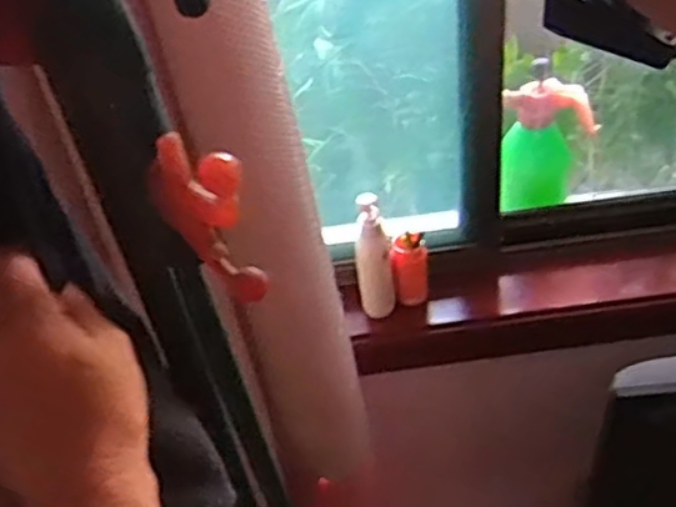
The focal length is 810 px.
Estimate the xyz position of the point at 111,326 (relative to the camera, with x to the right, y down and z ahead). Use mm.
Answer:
(-101, 33, 366)

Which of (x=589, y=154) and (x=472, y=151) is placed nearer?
(x=472, y=151)

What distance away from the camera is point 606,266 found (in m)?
1.22

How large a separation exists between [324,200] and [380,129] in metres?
0.18

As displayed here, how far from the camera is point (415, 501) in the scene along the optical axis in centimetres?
173.9

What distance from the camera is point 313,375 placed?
0.98 metres

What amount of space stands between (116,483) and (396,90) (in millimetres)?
1328

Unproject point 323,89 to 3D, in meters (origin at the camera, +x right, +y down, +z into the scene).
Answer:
(-0.029, -0.320, 1.577)

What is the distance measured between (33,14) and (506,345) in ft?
3.30

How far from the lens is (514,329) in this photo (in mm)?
1202

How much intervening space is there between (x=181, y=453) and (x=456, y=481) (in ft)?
4.64

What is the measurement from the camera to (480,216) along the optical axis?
119.8 centimetres

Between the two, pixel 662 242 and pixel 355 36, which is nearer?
pixel 662 242

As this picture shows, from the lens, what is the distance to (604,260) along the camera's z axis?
4.012ft

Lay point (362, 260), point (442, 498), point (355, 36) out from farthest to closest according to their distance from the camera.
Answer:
point (442, 498) → point (355, 36) → point (362, 260)

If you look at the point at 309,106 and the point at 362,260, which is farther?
the point at 309,106

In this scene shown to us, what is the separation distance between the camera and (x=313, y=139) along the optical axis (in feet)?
5.24

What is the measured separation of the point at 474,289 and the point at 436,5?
55.8 cm

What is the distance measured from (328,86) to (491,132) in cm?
53.3

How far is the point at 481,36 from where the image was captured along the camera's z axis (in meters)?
1.01

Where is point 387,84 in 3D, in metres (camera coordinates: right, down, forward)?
(0.098, -0.330, 1.571)

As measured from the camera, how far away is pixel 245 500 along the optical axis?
0.52 metres

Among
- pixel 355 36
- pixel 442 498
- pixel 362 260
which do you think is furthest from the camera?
pixel 442 498
